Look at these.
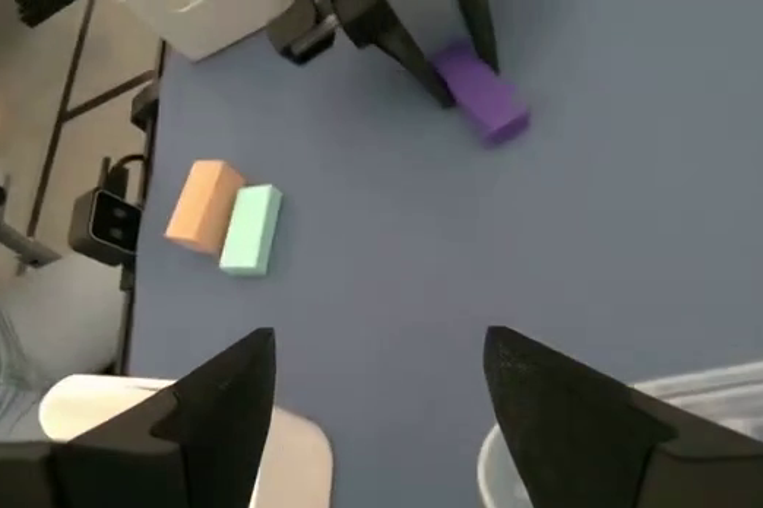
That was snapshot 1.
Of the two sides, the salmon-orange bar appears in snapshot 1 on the left.
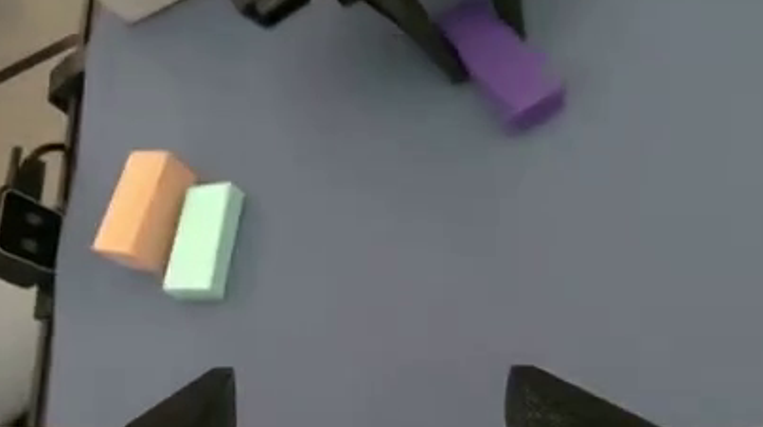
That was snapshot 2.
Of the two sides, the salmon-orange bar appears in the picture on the left.
